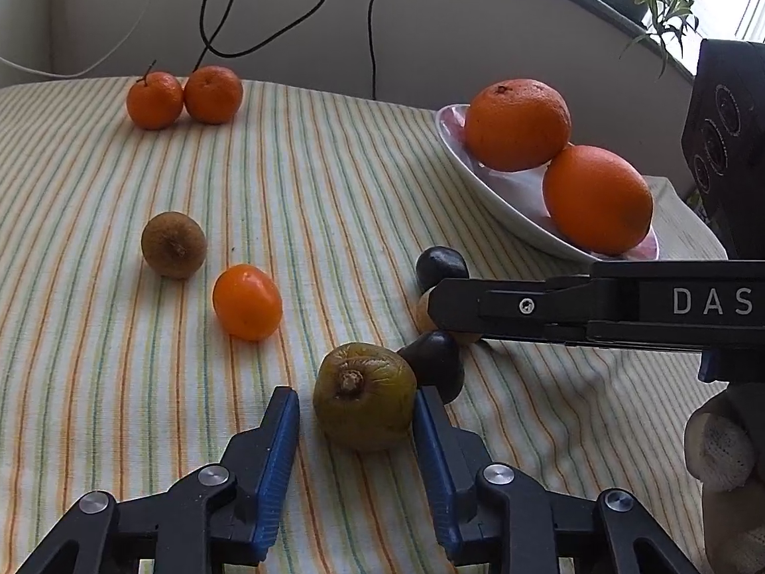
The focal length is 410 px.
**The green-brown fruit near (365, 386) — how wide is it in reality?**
about 2.8 centimetres

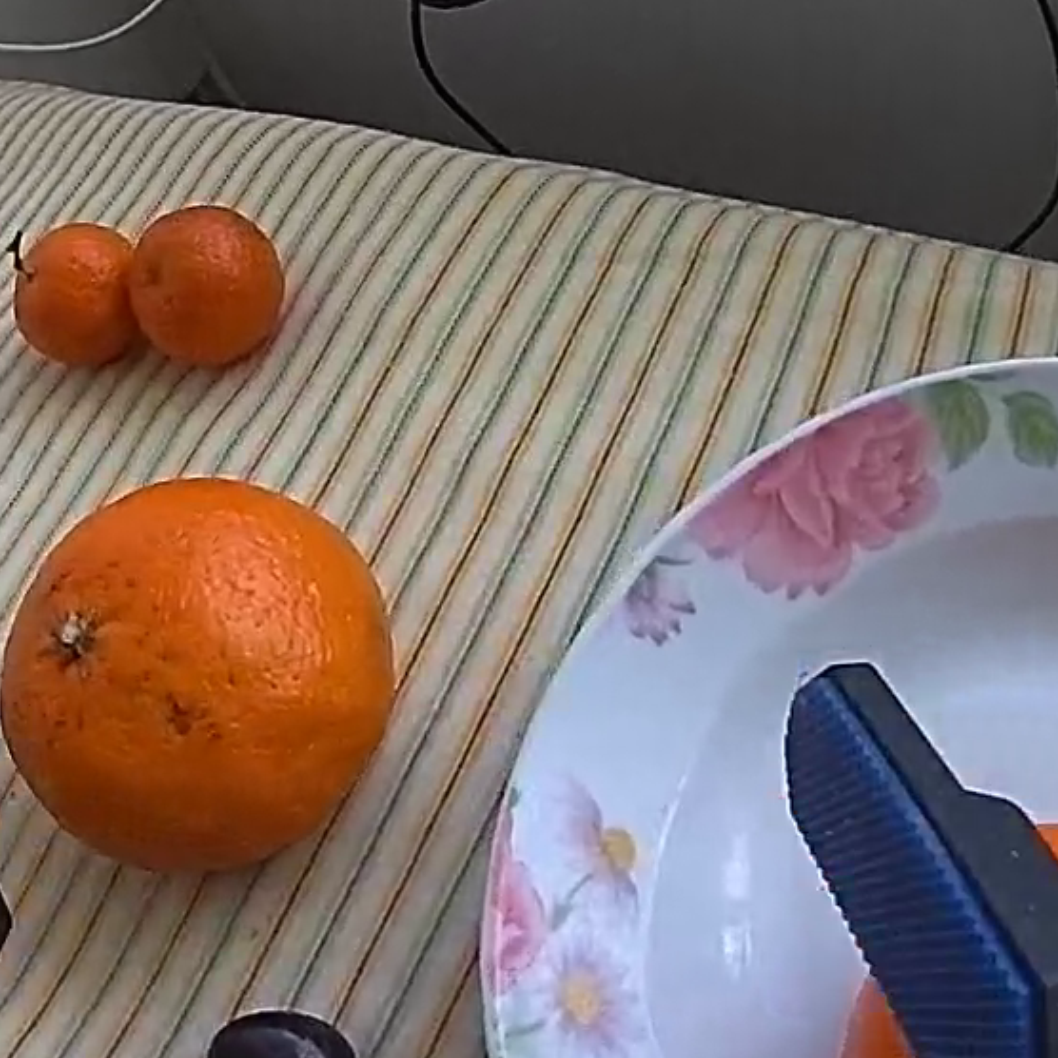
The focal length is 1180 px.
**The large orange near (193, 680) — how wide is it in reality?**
about 6.6 centimetres

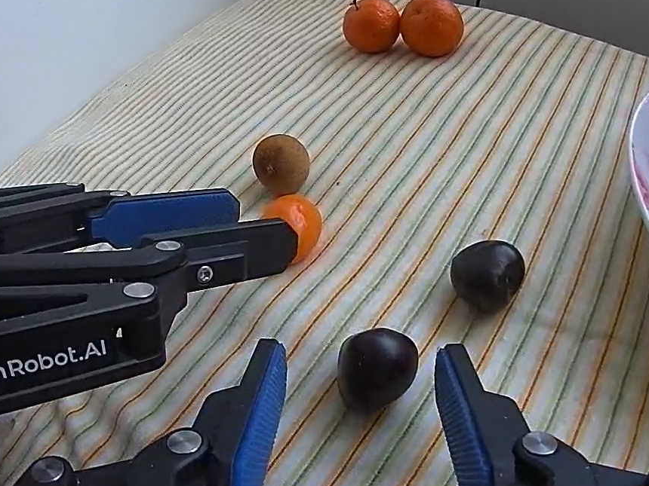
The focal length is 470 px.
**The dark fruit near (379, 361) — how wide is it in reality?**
about 2.2 centimetres

